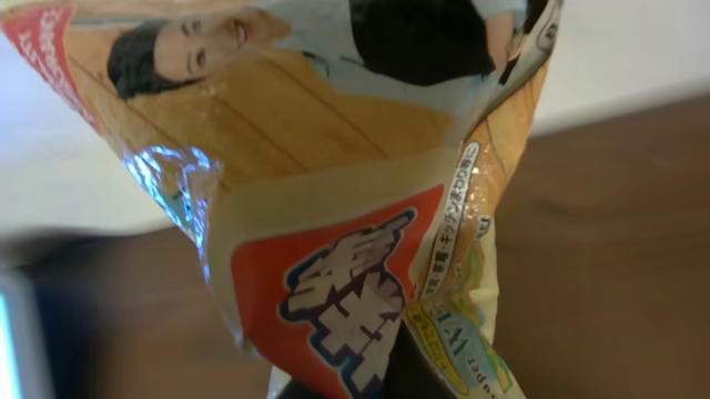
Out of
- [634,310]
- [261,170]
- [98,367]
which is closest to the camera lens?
[261,170]

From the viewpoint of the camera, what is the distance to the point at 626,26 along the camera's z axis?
41.2 cm

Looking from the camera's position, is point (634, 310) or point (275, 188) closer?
point (275, 188)

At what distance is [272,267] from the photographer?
0.070 m

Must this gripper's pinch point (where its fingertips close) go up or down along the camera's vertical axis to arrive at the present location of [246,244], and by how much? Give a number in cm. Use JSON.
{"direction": "up", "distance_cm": 2.6}

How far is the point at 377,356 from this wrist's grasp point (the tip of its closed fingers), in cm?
2.4

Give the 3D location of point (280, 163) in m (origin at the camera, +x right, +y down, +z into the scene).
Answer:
(-0.014, -0.007, 0.068)

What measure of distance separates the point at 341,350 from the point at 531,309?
10.33 inches

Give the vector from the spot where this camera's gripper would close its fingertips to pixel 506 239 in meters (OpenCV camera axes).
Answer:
(0.132, 0.001, 0.212)

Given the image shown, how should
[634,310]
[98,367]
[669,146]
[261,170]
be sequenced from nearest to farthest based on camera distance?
[261,170]
[98,367]
[634,310]
[669,146]

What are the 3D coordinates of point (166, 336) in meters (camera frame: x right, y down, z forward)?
(-0.136, 0.102, 0.263)

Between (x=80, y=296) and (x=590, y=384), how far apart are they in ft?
1.272

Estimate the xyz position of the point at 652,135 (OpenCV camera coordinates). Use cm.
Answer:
(30.5, -6.3, 36.0)

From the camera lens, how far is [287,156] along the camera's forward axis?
6.8cm

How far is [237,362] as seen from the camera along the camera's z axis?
258 mm

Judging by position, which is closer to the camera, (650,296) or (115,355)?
(115,355)

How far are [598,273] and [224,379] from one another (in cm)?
30.6

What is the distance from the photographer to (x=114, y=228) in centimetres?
28.9

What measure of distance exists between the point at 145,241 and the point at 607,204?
40.4 cm

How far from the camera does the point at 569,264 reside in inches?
11.80

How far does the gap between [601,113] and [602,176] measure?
7.7cm

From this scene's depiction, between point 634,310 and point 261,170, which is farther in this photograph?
point 634,310

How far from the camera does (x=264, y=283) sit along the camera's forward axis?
7.0 centimetres

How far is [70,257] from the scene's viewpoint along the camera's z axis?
28.4 cm

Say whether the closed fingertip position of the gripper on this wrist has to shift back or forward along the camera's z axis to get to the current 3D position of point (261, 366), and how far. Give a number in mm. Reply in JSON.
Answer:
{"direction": "forward", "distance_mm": 163}

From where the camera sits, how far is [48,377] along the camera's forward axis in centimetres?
24.3

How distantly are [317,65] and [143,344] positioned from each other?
27.5 centimetres
